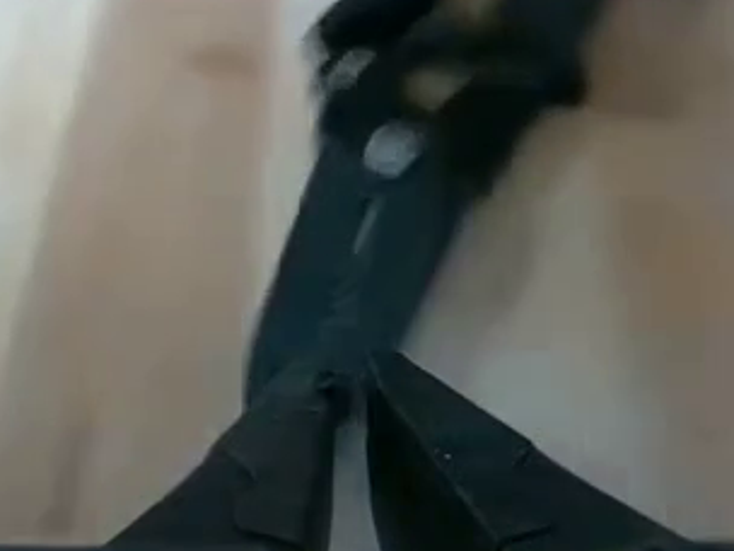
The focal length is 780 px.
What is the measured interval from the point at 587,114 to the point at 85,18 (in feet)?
0.40

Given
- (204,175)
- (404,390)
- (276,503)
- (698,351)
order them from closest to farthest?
1. (276,503)
2. (404,390)
3. (698,351)
4. (204,175)

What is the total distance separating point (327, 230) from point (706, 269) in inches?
2.31

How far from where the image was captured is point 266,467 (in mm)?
70

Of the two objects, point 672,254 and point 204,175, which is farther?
point 204,175

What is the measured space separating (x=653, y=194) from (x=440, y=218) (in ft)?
0.11

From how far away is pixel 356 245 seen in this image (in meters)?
0.13

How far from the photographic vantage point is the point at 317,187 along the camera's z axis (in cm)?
13.3

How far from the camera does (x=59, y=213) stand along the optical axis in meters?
0.15

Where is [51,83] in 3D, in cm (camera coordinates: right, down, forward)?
(-7.4, -4.5, 17.4)

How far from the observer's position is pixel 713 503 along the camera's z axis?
0.11 meters

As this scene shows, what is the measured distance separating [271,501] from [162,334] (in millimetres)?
76

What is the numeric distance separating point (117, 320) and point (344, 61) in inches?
2.49

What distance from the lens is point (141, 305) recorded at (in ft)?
0.45

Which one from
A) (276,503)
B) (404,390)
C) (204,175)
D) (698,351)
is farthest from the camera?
(204,175)

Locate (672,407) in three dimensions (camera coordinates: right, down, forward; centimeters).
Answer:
(4.2, 1.8, 11.5)

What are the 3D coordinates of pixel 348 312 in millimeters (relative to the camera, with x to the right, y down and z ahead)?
(-3, 6, 121)

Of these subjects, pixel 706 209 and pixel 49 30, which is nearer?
pixel 706 209

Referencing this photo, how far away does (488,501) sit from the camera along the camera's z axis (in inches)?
2.63

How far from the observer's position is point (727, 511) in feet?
0.35

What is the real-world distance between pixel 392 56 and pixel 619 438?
0.246 feet

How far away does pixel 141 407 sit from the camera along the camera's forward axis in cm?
12.8

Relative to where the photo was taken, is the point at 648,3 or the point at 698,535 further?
the point at 648,3
